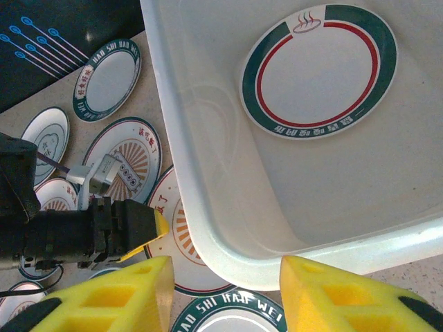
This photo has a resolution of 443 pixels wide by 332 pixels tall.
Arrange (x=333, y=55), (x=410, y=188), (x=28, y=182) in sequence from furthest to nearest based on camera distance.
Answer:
(x=333, y=55) > (x=410, y=188) > (x=28, y=182)

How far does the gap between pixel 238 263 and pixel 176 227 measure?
9.53 inches

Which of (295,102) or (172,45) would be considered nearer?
(172,45)

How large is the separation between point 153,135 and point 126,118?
0.07 meters

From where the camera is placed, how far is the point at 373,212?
0.27 metres

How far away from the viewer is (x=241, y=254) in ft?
0.46

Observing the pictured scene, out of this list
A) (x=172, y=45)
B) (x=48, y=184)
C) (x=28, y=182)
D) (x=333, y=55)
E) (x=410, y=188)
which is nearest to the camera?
(x=172, y=45)

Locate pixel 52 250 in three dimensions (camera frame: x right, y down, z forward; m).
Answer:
(-0.164, 0.079, 0.258)

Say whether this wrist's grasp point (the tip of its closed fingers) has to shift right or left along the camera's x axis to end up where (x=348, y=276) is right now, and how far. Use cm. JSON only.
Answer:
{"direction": "right", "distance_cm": 3.3}

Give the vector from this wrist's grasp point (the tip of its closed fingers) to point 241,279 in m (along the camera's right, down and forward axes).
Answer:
(0.008, 0.021, 0.042)

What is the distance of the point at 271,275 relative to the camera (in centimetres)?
12.9

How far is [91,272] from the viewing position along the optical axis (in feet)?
1.37

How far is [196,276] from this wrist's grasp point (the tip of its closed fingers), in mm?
264

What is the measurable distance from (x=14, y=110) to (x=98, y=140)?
0.41 m

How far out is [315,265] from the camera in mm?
80

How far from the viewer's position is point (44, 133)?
585mm

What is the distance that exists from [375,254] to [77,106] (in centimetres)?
57.1

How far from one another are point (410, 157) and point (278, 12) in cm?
24.2

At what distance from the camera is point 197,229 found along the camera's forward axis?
154 millimetres

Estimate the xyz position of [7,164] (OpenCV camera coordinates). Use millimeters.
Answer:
(-178, -3, 221)

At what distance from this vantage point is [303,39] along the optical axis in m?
0.34

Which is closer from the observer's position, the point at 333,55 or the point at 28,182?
the point at 28,182

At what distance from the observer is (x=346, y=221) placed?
0.908 feet

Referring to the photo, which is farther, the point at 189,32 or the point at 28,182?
the point at 189,32

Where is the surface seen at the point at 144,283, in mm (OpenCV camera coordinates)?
(-21, 30, 71)

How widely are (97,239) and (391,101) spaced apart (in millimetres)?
340

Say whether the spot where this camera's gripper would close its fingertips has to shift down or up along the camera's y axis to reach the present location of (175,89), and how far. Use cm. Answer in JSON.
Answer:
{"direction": "up", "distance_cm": 9.1}
